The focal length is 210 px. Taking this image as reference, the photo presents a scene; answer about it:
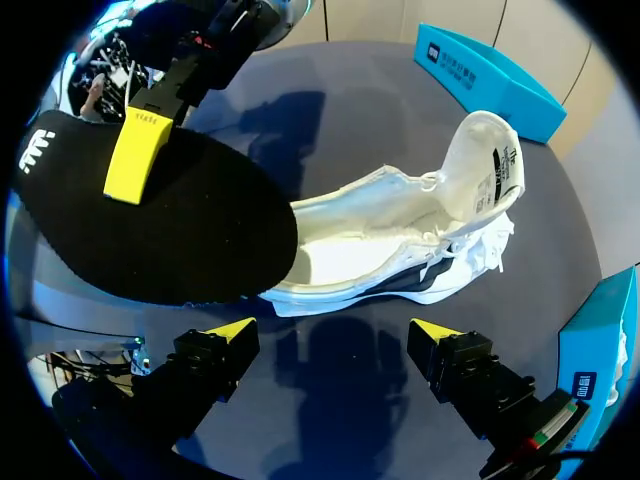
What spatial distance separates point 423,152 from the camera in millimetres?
276

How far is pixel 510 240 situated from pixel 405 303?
0.631ft

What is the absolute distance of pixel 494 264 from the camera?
0.504ft

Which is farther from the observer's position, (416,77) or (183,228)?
(416,77)

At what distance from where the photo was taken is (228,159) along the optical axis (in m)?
0.087

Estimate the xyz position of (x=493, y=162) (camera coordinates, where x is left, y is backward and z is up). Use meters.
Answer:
(-0.091, -0.088, 0.048)

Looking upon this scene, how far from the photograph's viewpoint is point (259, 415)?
6.69 inches

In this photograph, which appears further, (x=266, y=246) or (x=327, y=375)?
(x=327, y=375)

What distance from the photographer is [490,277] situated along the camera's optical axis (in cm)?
21.1

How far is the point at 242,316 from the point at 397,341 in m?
0.170

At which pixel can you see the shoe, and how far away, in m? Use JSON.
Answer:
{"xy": [400, 231], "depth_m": 0.194}

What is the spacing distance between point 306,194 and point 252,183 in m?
0.161

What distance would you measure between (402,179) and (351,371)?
0.184 metres

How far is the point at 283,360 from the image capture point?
194 mm

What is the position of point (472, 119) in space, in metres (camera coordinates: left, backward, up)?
(-0.080, -0.086, 0.073)

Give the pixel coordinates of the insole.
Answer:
[151, 219]

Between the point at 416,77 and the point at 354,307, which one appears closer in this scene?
the point at 354,307

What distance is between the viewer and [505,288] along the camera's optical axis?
204 millimetres

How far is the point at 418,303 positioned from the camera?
20.8 cm
